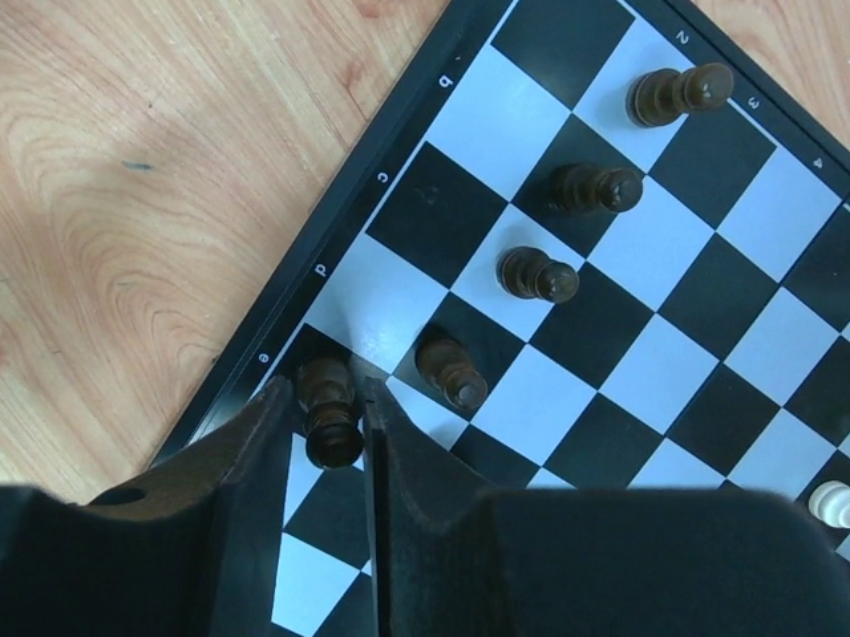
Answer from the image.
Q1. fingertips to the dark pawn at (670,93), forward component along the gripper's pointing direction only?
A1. 6.4cm

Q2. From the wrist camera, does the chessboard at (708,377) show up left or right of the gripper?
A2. Right

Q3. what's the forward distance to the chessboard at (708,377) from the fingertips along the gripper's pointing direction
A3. 2.8cm

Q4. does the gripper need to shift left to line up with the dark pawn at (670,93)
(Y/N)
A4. N

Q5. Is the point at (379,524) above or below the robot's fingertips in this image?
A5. Below

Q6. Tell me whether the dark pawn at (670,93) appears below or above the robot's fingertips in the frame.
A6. Above

